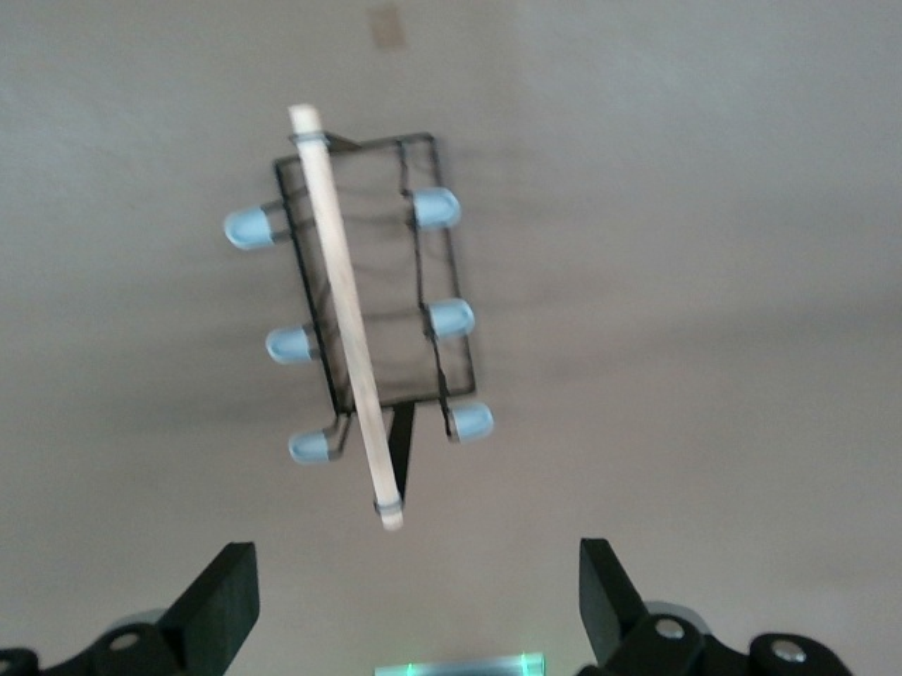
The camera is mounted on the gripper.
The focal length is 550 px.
The Euclidean distance from the gripper fingertips to the round light wooden rod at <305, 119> is 21.6cm.
The Euclidean distance from the gripper fingertips to the blue cup at <437, 207> is 20.8cm.
